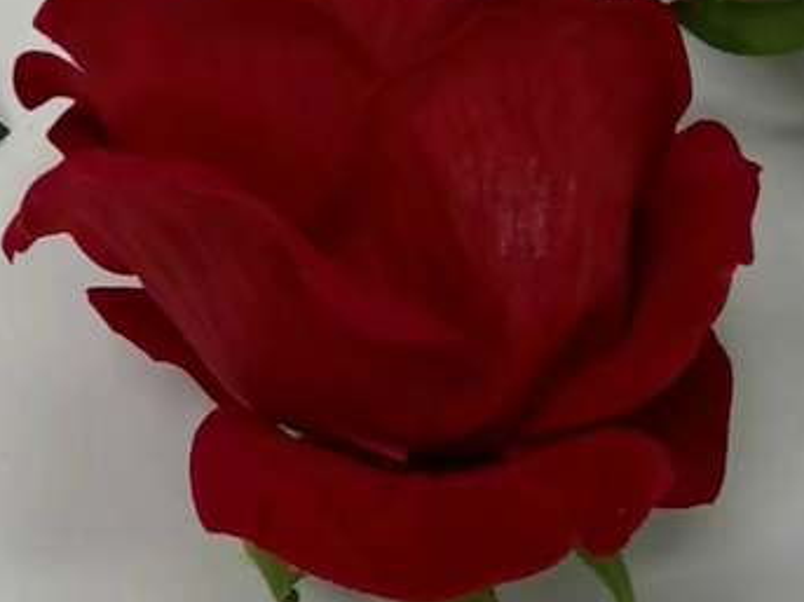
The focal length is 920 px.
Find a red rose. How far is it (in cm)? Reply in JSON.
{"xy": [430, 263], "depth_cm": 8.7}
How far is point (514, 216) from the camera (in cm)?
8.7
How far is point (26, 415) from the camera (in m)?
0.15
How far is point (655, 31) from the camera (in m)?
0.09
